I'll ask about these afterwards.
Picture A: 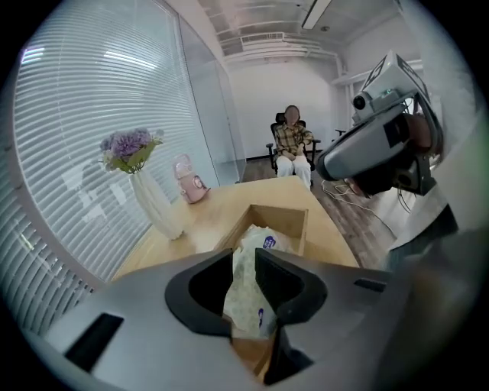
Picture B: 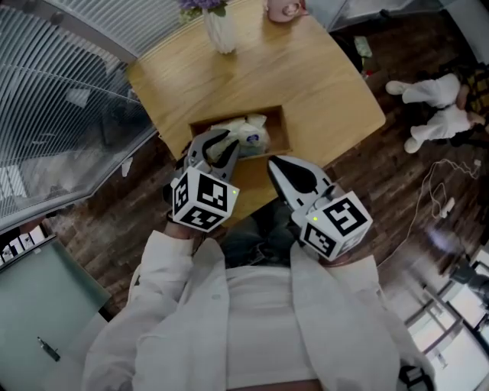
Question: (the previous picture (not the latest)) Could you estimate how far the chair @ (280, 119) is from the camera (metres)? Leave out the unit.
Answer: 1.43

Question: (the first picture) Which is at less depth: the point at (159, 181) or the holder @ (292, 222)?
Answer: holder @ (292, 222)

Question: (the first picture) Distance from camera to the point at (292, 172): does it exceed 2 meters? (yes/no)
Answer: No.

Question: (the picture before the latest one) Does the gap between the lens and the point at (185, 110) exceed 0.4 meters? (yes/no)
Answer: Yes.

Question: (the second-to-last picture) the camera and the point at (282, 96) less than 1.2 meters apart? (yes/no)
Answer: No.

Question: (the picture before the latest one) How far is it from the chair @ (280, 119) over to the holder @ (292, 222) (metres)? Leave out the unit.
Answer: 1.72

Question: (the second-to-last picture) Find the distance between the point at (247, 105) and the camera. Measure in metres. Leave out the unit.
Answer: 2.47

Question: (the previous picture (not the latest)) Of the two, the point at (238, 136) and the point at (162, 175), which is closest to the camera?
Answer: point at (162, 175)

